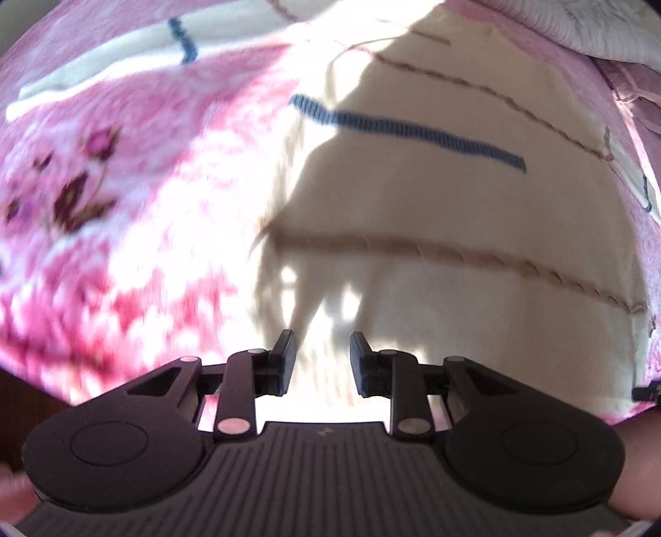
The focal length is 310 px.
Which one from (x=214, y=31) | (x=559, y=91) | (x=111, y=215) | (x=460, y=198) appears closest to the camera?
(x=111, y=215)

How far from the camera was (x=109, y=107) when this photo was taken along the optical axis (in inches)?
8.63

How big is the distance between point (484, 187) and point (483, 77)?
211mm

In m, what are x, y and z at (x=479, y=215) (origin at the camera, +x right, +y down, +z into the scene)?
(0.124, -0.041, 0.228)

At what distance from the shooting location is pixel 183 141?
0.216 meters

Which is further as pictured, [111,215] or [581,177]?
[581,177]

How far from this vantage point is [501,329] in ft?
0.663

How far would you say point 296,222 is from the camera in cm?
20.6

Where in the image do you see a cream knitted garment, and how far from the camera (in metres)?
(433, 231), 0.218 metres

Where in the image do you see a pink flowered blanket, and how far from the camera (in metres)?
[124,215], 0.186 metres

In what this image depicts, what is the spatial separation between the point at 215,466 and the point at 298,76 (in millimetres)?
308

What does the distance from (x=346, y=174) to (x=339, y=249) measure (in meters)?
0.062

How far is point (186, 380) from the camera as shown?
0.079 meters

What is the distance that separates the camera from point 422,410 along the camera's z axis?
68 mm

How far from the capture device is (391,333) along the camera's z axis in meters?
0.191

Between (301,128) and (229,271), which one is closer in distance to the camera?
(229,271)

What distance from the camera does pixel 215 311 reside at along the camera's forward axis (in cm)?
18.0

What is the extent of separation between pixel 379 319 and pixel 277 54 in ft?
0.934

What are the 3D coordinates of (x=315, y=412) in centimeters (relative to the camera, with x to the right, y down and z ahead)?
(-0.7, 9.1, 17.8)

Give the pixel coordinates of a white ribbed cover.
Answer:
[599,29]
